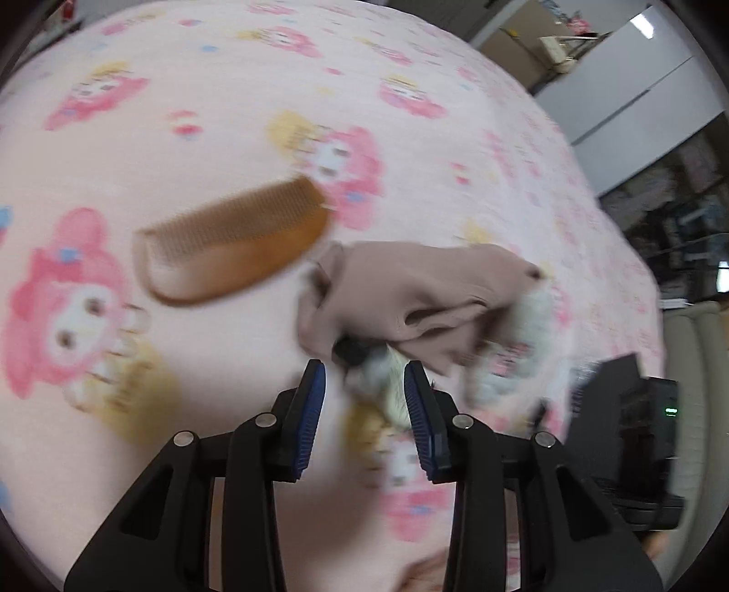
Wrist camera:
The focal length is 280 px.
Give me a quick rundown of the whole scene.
A black two-fingered gripper is over a pale pink surface printed with cartoon characters. A few small items lie on it, some of them fabric, and part of a room with pale cabinets shows at the upper right.
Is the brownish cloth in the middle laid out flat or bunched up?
It's bunched up and creased.
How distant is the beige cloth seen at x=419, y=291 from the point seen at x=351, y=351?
About 46 millimeters.
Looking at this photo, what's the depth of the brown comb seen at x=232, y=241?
About 128 millimeters.
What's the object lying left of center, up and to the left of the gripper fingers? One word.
Comb
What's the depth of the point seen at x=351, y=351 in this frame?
About 140 millimeters.
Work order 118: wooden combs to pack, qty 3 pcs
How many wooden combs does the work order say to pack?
3 pcs
